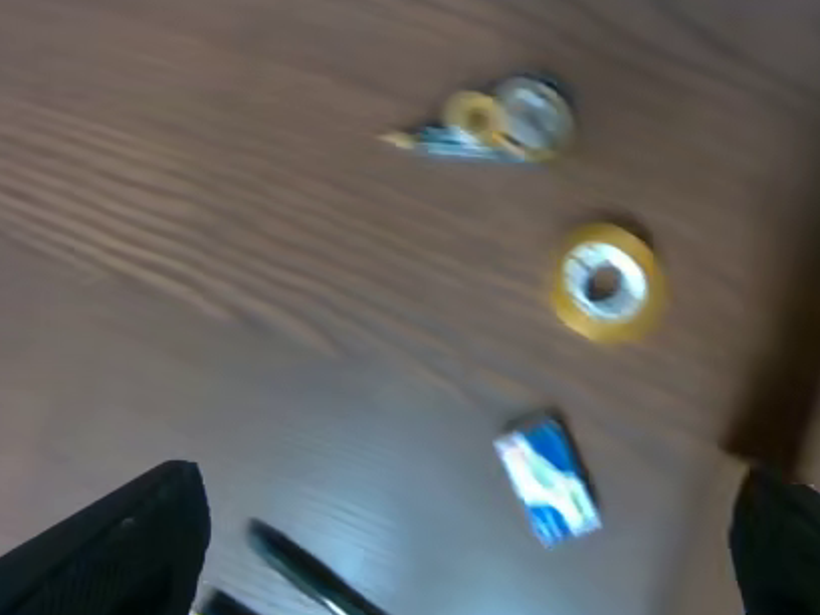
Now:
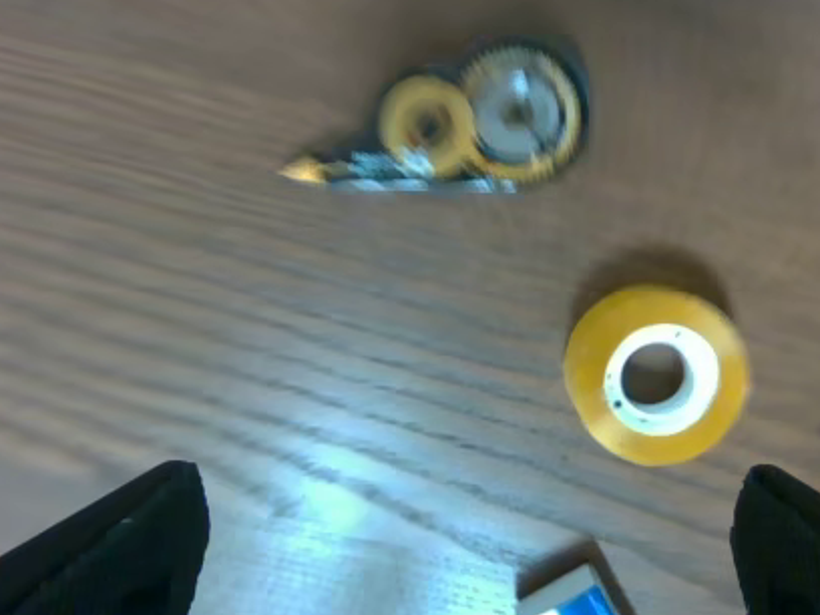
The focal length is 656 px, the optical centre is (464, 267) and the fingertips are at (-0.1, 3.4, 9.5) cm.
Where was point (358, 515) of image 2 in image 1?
[404, 367]
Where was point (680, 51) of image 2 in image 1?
[636, 93]
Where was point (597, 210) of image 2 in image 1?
[579, 182]
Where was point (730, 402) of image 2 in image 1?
[651, 304]
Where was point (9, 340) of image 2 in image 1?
[204, 230]
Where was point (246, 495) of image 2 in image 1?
[331, 344]
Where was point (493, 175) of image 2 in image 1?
[516, 153]
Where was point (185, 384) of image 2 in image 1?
[309, 269]
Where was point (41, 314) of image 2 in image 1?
[227, 216]
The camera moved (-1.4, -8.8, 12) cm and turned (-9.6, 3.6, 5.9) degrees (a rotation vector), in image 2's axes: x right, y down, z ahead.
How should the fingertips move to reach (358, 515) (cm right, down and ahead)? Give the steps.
Match in image 1: (404, 367)
Lens distortion: small
Without the rotation = (404, 367) rotated by (9.6, -3.6, -5.9) degrees = (368, 265)
Parallax in y = 265 - 515 = -250 px
Pixels from centre = 265 - 267 = -2 px
Depth = (focal length × move down - pixels from centre × move ahead) / parallax = (656 × (-8.8) - (-2) × 12) / (-250) = (-5772.8 - (-24)) / (-250) = -5748.8 / (-250) = 23.0 cm
Right of the camera = (x - centre x) × depth / focal length = (358 - 464) × 23.0 / 656 = -3.7 cm
Down from the camera = (y - centre y) × depth / focal length = (515 - 267) × 23.0 / 656 = 8.7 cm
From the fingertips = (right, down, depth) - fingertips = (-3.7, 8.7, 23.0) - (-0.1, 3.4, 9.5) = (-3.6, 5.3, 13.5) cm
If I closed now, would that point be between the fingertips? no
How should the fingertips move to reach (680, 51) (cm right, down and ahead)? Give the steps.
Match in image 1: (636, 93)
Lens distortion: small
Without the rotation = (636, 93) rotated by (9.6, -3.6, -5.9) degrees = (577, -44)
Parallax in x = 577 - 680 = -103 px
Pixels from centre = 577 - 464 = 113 px
Depth = (focal length × move right - pixels from centre × move ahead) / parallax = (656 × (-1.4) - 113 × 12) / (-103) = (-918.4 - 1356) / (-103) = -2274.4 / (-103) = 22.1 cm
Right of the camera = (x - centre x) × depth / focal length = (680 - 464) × 22.1 / 656 = 7.3 cm
Down from the camera = (y - centre y) × depth / focal length = (51 - 267) × 22.1 / 656 = -7.3 cm
From the fingertips = (right, down, depth) - fingertips = (7.3, -7.3, 22.1) - (-0.1, 3.4, 9.5) = (7.4, -10.7, 12.6) cm
If I closed now, would that point be between the fingertips? no
